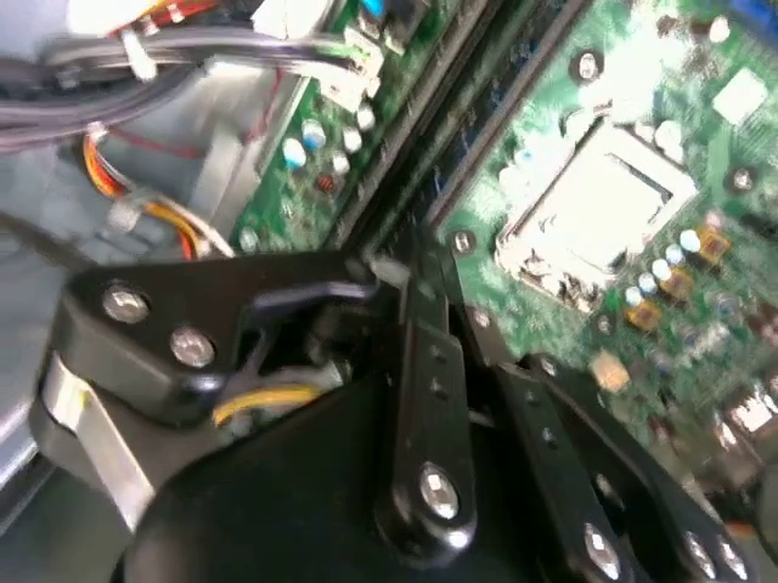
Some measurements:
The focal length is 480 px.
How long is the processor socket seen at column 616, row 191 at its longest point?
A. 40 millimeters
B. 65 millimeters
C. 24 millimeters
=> B. 65 millimeters
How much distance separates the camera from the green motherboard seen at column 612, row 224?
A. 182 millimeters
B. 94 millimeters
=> A. 182 millimeters
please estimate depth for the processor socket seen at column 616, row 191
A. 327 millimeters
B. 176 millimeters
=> B. 176 millimeters
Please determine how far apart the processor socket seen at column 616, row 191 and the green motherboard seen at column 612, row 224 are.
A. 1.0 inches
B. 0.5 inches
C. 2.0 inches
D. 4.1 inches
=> B. 0.5 inches
